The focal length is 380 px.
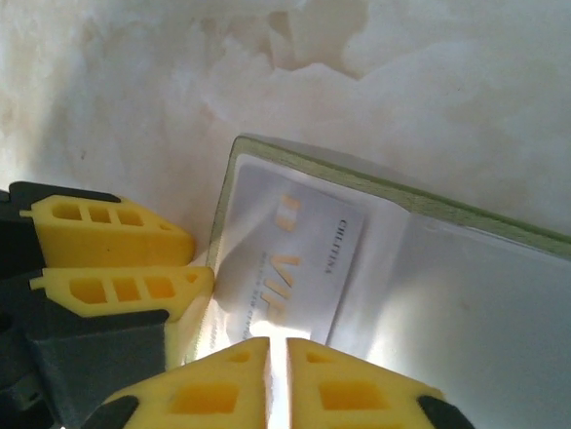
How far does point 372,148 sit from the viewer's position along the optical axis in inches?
4.75

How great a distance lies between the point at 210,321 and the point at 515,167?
125 mm

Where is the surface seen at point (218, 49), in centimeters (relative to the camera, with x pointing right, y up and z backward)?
(-2.7, 6.7, -15.5)

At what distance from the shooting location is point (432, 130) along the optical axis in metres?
0.111

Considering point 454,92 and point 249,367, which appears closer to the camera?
point 249,367

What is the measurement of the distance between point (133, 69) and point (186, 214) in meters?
0.080

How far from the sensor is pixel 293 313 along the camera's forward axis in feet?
0.446

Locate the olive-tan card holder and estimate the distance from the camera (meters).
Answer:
(355, 181), 0.124 meters

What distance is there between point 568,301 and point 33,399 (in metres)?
0.149

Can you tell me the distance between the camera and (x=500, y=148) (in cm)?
10.1

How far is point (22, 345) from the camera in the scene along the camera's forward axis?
0.324 ft

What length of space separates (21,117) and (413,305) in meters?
0.282

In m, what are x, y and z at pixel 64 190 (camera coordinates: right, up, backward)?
(-0.087, 0.009, -0.148)

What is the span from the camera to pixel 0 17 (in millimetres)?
273

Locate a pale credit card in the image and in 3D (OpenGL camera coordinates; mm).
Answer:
(302, 261), at (6, -16, -133)

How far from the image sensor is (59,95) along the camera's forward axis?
0.751 feet

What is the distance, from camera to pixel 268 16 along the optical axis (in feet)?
0.461

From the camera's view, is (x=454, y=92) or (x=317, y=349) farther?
(x=454, y=92)

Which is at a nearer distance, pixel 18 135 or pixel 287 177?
pixel 287 177
